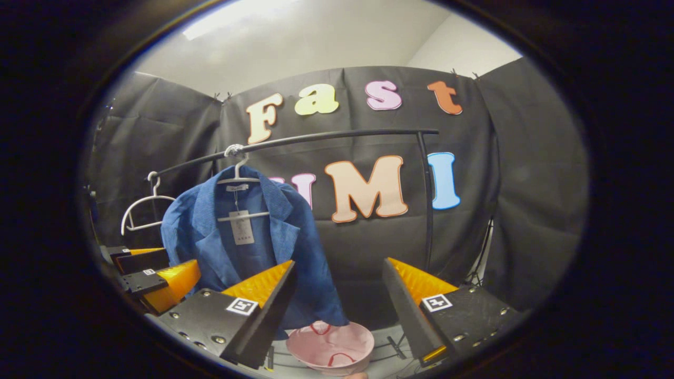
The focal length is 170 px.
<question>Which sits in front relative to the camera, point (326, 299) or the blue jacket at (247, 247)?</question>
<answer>The blue jacket at (247, 247).</answer>
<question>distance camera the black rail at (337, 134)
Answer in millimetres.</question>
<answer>Around 374mm.</answer>
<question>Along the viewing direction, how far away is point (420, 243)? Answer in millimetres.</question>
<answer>Around 710mm.</answer>
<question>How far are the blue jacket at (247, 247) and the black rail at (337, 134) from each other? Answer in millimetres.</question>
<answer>Around 391mm.</answer>
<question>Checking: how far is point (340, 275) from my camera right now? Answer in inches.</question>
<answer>Around 30.3in.</answer>
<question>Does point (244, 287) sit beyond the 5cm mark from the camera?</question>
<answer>Yep.</answer>
